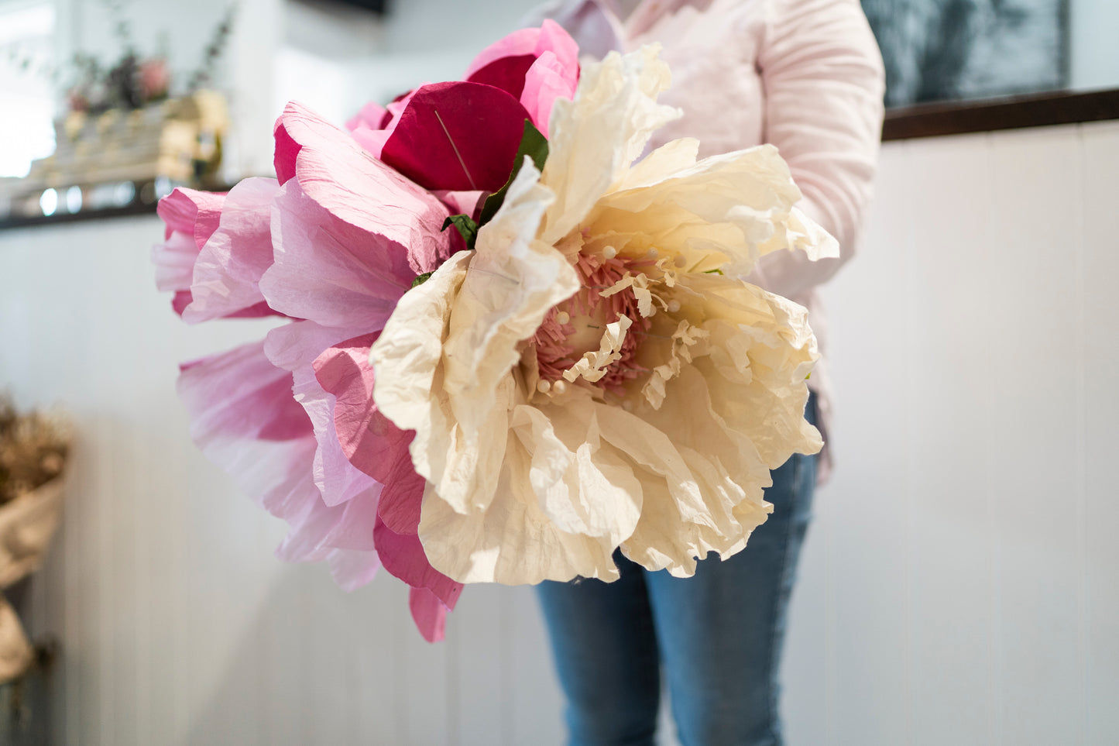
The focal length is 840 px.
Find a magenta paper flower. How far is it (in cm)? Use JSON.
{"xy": [475, 112], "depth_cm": 70.2}
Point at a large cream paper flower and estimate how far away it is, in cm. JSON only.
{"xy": [608, 352], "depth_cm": 64.0}
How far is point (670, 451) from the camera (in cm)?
66.8
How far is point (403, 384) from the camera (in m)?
0.578
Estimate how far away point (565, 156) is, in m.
0.603
